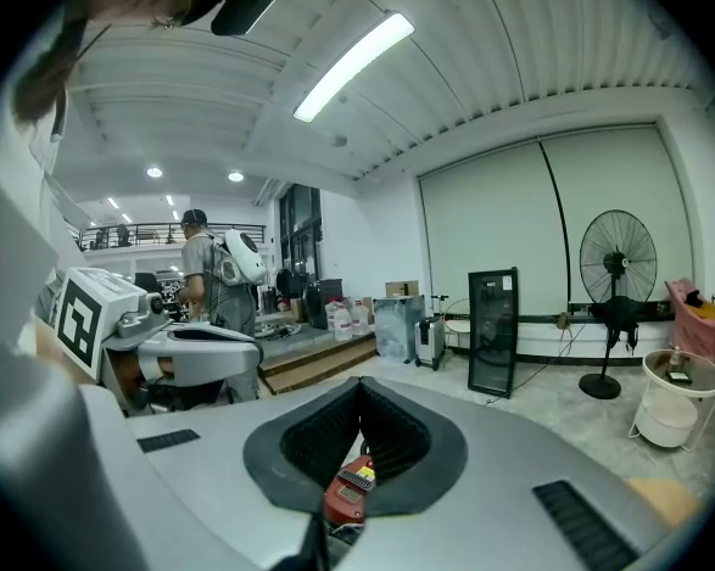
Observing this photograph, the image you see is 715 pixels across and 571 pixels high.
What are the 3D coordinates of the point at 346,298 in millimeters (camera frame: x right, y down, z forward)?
(-194, 238, 3219)

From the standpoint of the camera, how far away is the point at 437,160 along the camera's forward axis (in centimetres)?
218.5

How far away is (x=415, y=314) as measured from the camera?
7.506 feet

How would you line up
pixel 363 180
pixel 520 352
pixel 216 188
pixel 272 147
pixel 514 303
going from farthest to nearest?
pixel 216 188
pixel 363 180
pixel 272 147
pixel 520 352
pixel 514 303

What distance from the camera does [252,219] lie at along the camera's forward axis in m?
6.73

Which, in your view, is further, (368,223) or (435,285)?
(368,223)

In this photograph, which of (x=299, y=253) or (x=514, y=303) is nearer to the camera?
(x=514, y=303)

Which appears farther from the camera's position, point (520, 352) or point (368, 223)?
point (368, 223)

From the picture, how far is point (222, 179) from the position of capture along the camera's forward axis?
5.08m

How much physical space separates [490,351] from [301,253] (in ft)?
17.73

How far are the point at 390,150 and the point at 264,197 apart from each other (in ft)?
21.11

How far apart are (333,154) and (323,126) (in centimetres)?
58.4

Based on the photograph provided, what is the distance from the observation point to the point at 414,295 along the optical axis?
2.50 m

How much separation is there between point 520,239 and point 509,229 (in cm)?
18.0

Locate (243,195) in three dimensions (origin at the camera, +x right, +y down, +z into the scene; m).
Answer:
(-4.622, -3.639, 6.298)

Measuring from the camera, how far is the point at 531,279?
1675 millimetres

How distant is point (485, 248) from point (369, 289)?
1.97 m

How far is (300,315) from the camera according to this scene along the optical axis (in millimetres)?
3952

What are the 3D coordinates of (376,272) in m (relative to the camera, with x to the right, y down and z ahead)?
(0.337, -0.232, 3.144)

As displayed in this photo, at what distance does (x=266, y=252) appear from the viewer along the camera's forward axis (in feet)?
22.95

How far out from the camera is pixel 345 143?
66.93 inches

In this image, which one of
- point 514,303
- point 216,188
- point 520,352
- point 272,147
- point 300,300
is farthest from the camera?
point 216,188

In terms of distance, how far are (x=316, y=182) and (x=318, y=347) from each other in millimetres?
2555
